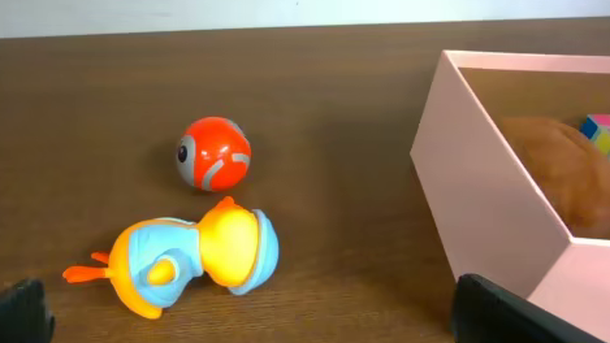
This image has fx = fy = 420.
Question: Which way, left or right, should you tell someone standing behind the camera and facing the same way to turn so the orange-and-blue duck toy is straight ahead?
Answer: Left.

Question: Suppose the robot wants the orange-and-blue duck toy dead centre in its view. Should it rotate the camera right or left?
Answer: Left.

